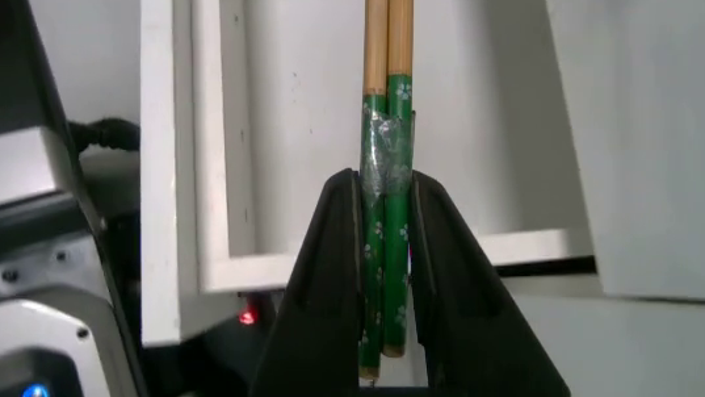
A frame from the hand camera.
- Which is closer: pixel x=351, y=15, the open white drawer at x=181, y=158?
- the open white drawer at x=181, y=158
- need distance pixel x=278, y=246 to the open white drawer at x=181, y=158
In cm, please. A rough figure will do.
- ~17 centimeters
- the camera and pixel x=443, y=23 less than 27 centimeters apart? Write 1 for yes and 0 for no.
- 0
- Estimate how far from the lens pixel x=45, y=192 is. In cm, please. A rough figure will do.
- ~29 centimeters
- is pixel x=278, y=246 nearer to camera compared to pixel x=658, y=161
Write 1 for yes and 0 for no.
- 0
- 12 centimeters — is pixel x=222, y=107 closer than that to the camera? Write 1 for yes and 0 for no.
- 0
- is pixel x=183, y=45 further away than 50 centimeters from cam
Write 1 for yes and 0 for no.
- 0
